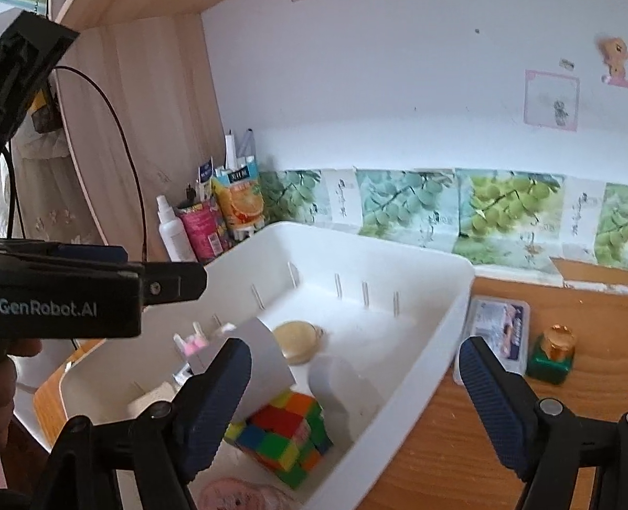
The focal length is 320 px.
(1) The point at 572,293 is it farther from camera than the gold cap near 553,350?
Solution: yep
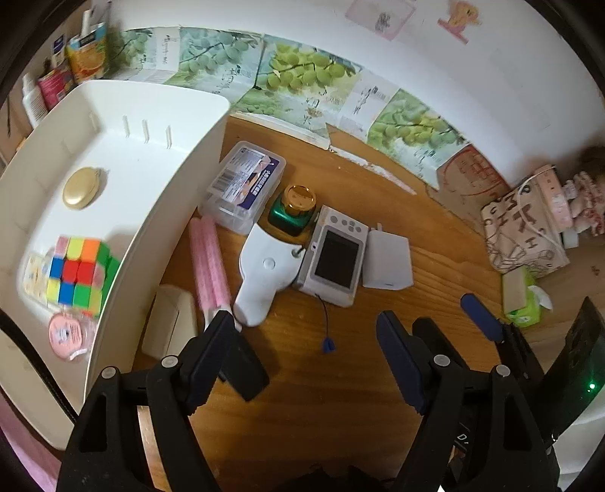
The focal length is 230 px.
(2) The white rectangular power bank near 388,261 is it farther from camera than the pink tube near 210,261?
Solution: yep
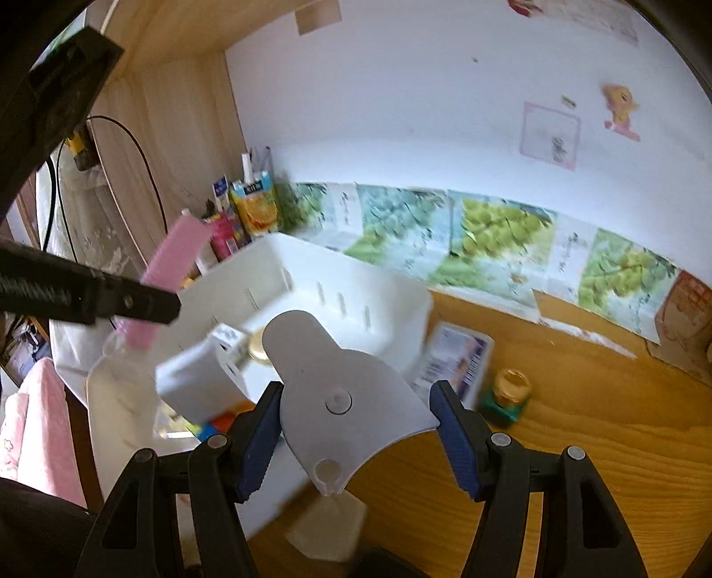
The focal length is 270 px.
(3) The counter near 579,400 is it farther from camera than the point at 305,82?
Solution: nope
